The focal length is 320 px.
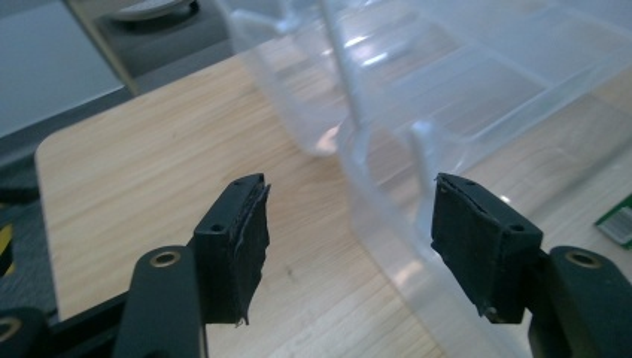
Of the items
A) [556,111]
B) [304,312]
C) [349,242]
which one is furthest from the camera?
[556,111]

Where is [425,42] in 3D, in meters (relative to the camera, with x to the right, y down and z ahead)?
(0.138, -0.173, 0.410)

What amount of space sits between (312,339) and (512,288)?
0.617 feet

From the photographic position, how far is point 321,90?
1.260 ft

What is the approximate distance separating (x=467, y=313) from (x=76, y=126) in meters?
0.448

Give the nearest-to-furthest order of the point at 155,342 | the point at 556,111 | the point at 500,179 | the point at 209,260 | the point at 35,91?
the point at 155,342 < the point at 209,260 < the point at 500,179 < the point at 556,111 < the point at 35,91

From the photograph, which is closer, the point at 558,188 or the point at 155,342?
the point at 155,342

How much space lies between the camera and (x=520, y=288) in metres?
0.073

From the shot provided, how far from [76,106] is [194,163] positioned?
1228mm

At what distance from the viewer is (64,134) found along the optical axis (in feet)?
1.221

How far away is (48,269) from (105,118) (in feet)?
2.682

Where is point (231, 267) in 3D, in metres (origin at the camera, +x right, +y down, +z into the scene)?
(-0.019, 0.020, 0.072)

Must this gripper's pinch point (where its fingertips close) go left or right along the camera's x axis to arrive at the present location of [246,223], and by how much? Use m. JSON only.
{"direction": "left", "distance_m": 0.027}

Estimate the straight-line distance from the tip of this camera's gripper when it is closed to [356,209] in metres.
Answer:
0.171

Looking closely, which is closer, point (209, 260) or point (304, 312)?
point (209, 260)

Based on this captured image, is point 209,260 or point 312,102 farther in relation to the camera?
point 312,102

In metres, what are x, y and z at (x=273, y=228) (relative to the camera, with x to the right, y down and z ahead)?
(-0.038, 0.044, 0.285)

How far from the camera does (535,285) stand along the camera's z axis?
69 mm

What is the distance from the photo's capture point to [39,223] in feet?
3.333

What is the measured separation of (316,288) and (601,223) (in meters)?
0.232

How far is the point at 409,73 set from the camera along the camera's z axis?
38.5cm

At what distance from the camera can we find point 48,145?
36.5 cm

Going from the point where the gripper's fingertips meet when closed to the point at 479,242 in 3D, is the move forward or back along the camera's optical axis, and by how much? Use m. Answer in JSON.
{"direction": "back", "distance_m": 0.034}

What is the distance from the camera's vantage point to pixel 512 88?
354 millimetres

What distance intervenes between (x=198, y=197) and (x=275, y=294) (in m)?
0.122

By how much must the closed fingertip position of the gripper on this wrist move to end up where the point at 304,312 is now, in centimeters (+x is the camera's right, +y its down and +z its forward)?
(-1.9, 9.3, 12.9)

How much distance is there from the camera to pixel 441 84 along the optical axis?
36.9 cm
